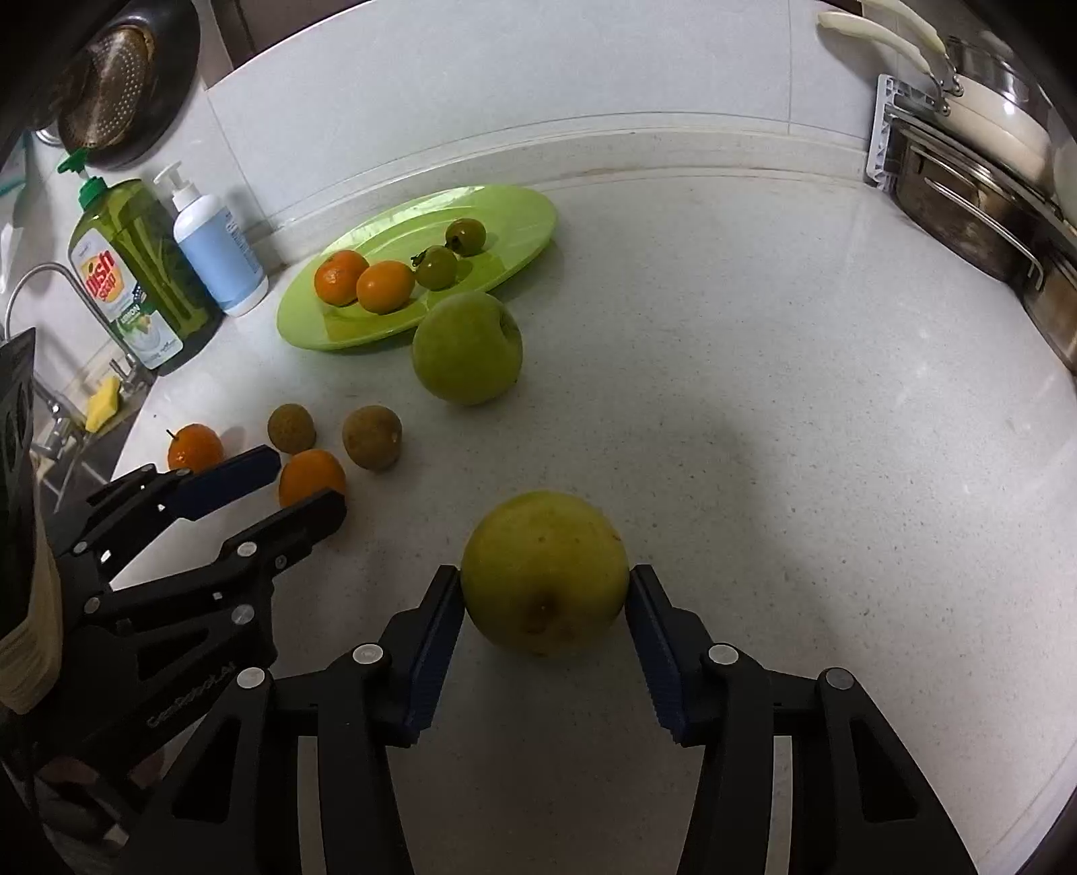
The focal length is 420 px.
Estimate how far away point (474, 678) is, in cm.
12.5
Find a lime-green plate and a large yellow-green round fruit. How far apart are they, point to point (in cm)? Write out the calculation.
Lime-green plate: pixel (517, 217), depth ≈ 27.0 cm
Large yellow-green round fruit: pixel (544, 569), depth ≈ 9.4 cm
Gap in the image plane ≈ 20.8 cm
Depth gap = 27.0 - 9.4 = 17.6 cm
Distance = sqrt(gap in the image plane^2 + depth gap^2) = sqrt(20.8^2 + 17.6^2) = 27.2 cm
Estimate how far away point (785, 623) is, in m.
0.116
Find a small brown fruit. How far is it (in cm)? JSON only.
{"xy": [371, 429], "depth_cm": 16.1}
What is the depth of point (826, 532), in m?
0.130
